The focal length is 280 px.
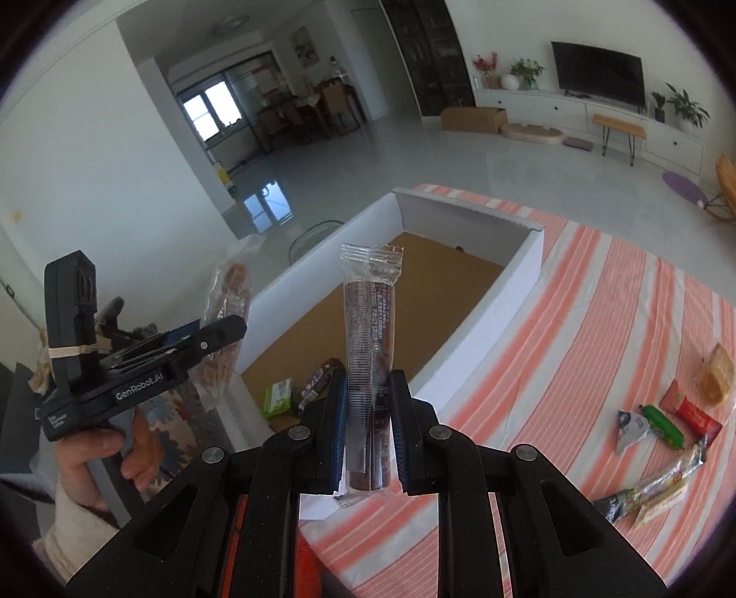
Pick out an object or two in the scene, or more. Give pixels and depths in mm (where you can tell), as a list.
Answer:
- clear wrapper [370, 340]
- orange-and-white striped cloth [598, 322]: 301 mm
- box [520, 257]: 303 mm

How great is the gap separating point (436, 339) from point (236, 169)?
4.97m

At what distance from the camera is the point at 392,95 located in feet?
11.52

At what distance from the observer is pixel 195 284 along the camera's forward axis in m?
1.82

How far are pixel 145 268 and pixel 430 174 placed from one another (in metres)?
2.17

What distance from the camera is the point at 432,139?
2442mm

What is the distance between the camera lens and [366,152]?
8.771 feet

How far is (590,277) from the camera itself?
35.0cm

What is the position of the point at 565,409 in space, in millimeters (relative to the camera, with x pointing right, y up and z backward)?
(238, -125, -254)

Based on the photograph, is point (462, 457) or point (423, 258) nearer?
point (462, 457)

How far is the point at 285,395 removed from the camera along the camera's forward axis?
37.5 cm

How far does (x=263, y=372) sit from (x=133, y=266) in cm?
173.4

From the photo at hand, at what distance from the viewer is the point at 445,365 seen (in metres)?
0.26

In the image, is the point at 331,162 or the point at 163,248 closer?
the point at 163,248

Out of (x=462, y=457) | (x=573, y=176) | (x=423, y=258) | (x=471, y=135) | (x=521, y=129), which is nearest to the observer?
(x=462, y=457)

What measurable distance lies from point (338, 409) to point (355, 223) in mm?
452

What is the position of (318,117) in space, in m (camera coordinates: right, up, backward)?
(-0.641, 2.617, -3.346)

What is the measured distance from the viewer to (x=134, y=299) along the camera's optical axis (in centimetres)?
151.9
